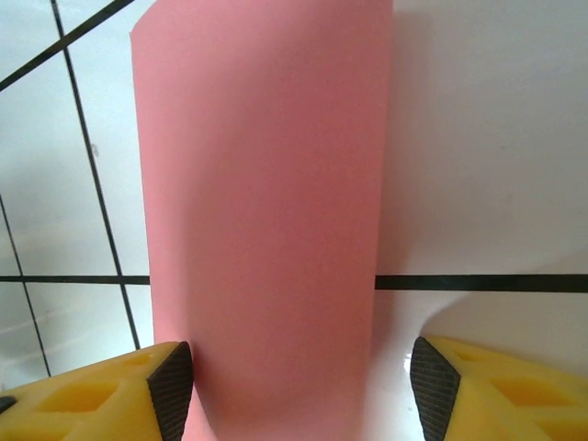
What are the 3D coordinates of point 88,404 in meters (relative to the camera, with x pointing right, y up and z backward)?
(-0.041, -0.036, -0.071)

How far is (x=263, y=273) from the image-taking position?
8.8 cm

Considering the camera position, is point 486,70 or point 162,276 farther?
point 162,276

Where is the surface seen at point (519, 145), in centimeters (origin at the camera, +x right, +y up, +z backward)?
(4.6, 1.6, -7.4)

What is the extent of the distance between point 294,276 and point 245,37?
0.182 ft

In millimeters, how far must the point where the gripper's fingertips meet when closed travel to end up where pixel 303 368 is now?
3

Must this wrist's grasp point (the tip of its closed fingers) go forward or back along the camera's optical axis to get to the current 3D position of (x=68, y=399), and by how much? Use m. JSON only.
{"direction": "back", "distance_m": 0.025}

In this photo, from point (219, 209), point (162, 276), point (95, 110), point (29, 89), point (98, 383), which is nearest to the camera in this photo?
point (98, 383)

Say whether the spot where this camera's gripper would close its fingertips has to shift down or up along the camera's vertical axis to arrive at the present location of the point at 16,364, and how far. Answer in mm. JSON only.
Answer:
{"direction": "down", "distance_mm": 61}

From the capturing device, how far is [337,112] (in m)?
0.078

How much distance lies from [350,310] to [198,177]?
5.1cm

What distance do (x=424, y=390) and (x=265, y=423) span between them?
0.042m

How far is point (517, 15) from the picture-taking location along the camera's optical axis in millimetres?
69

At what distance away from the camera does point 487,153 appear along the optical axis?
0.252 feet

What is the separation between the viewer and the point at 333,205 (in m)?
0.083

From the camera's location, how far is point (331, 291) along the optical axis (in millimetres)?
88

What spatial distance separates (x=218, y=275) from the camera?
0.094 m

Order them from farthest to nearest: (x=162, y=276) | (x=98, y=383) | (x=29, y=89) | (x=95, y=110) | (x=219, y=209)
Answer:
(x=29, y=89) → (x=95, y=110) → (x=162, y=276) → (x=219, y=209) → (x=98, y=383)

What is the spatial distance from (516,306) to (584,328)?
12 millimetres

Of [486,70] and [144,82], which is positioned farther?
[144,82]

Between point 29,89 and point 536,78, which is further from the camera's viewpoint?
point 29,89

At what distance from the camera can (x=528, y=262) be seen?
7.7cm

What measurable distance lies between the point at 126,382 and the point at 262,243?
0.131ft

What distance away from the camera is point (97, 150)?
14.8 cm

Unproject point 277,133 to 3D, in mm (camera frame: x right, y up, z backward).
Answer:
(-4, 20, -82)

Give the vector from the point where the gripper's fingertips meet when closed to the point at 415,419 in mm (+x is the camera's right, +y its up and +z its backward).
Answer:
(31, -19, -5)

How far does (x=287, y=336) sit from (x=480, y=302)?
46 mm
